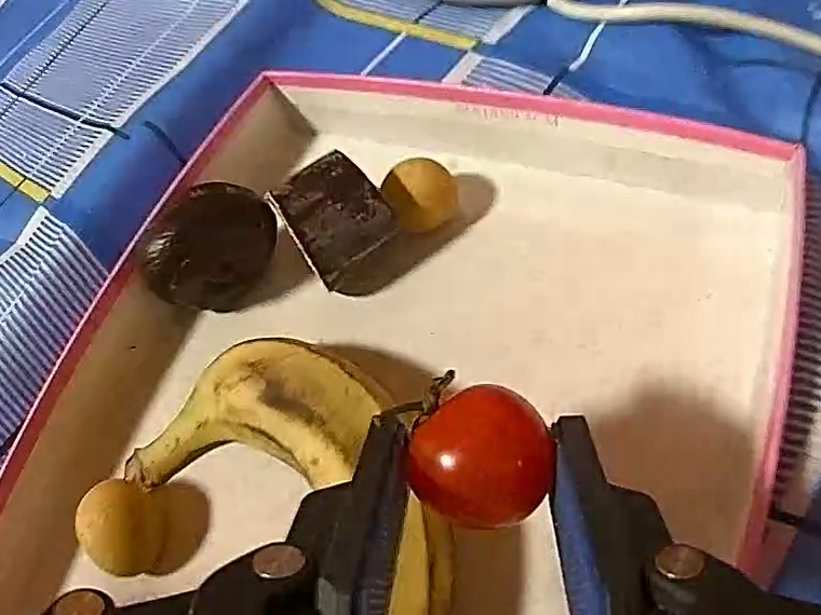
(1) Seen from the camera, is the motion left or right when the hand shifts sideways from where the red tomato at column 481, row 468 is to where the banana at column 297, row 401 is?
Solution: left
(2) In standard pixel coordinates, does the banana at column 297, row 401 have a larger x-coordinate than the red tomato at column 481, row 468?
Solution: no
